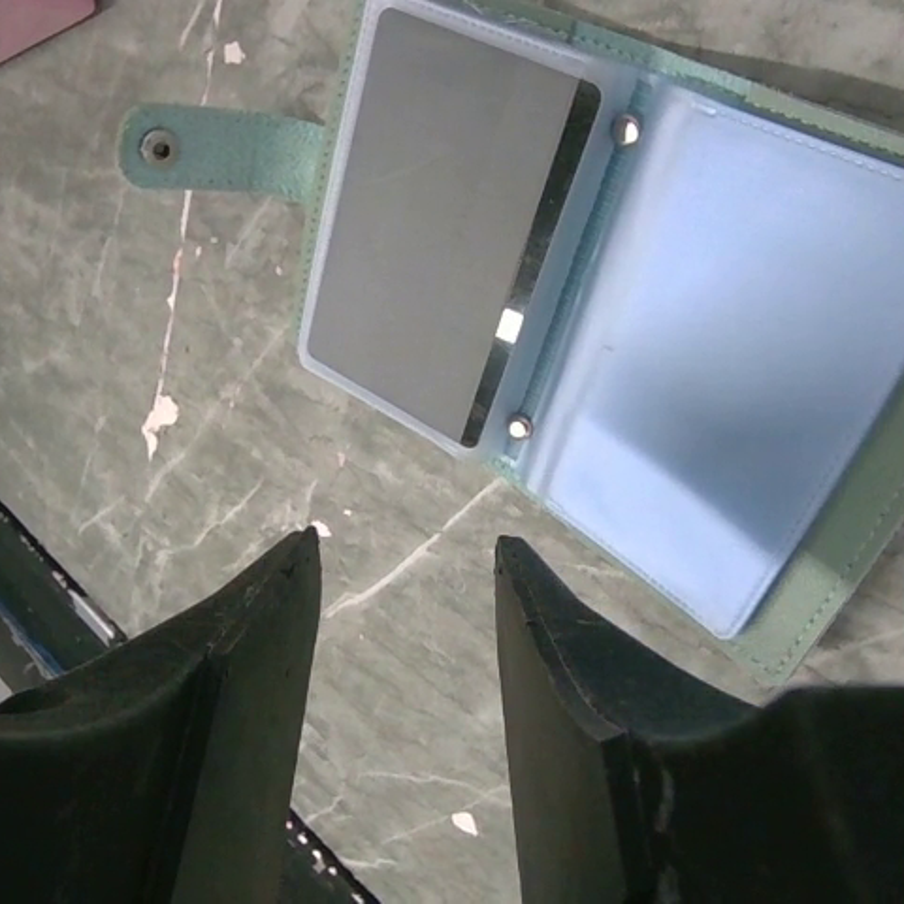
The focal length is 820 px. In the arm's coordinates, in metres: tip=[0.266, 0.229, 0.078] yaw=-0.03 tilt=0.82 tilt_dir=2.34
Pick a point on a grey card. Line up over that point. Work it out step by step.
Grey card: pixel (441, 226)
Going straight down, the gripper lands at: (552, 468)
Gap right in the picture ~ -0.028 m
Gap up in the picture ~ 0.052 m
Picture right, in the arm's axes = (cos(yaw), sin(yaw)) = (cos(-0.03), sin(-0.03)) = (1.000, -0.030)
Picture up, in the arm's axes = (-sin(yaw), cos(yaw)) = (0.030, 1.000)
Move = gap right * picture right + gap up * picture up = -0.028 * (1.000, -0.030) + 0.052 * (0.030, 1.000) = (-0.026, 0.053) m
Target = tip + move = (0.266, 0.229) + (-0.026, 0.053) = (0.240, 0.282) m
Distance to move = sqrt((-0.026)**2 + 0.053**2) = 0.059 m
Lined up already (within 0.02 m)? 0.059 >= 0.02, so no
